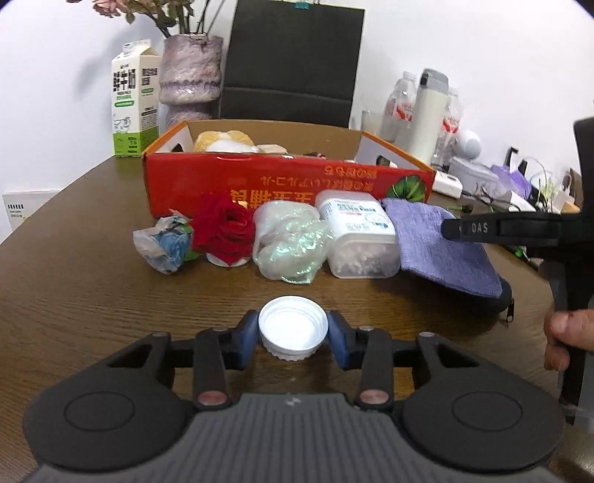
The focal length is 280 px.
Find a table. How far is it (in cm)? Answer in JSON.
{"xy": [92, 297], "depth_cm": 16.9}
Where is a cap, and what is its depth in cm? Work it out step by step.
Location: (292, 328)
Opposite edges: (291, 295), (296, 361)
Apparent span = √((296 - 291)² + (361 - 295)²) = 66 px
Actual span ≈ 3.8 cm
Distance = focal length × actual span / apparent span = 280 × 3.8 / 66 = 16.1 cm
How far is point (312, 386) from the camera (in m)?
0.143
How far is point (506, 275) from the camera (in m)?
0.262
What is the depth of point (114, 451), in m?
0.034
